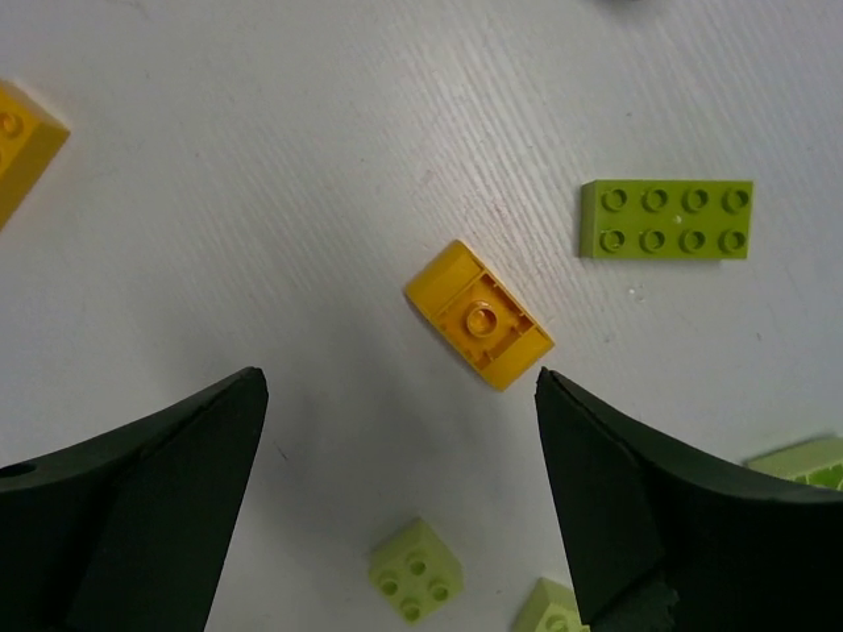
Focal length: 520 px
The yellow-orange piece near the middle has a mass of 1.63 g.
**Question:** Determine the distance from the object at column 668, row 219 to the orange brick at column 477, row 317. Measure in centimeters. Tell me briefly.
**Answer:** 8.6 cm

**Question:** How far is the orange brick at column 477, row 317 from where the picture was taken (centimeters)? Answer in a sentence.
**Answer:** It's 21.5 cm away.

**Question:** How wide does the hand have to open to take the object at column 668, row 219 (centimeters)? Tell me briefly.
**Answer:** Around 3.1 cm across.

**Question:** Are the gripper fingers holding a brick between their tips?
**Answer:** No, there is nothing held between their tips.

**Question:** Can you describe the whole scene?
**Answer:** Several toy building bricks in green and yellow-orange are spread out on a pale surface. A yellow-orange piece lies near the middle with its hollow underside showing, and some other bricks are cut off by the edges of the photo. Two dark gripper fingers reach in from the lower left and lower right.

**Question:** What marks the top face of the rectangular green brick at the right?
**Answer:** Two rows of round studs

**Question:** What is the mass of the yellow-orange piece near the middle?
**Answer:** 1.63 g

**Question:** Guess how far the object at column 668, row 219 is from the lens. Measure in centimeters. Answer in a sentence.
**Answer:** Its depth is about 20.5 cm.

